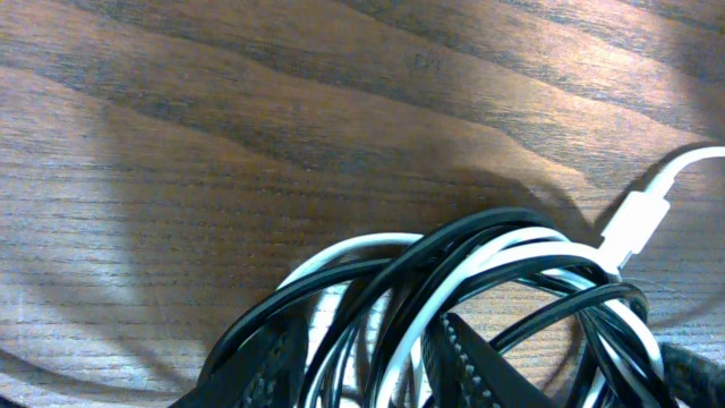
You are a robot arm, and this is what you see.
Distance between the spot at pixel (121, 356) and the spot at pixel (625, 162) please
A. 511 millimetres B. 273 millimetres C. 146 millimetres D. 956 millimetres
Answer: C.
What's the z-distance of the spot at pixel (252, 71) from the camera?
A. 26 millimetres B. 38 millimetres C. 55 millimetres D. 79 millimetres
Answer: D.
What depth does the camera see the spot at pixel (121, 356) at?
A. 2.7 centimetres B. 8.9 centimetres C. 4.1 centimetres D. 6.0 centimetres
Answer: B.
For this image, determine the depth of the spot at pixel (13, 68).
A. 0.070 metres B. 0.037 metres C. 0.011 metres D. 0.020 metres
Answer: A.
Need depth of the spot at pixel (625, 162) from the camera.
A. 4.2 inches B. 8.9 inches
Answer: A.
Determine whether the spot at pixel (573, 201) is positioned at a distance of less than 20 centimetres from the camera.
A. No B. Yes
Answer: B.
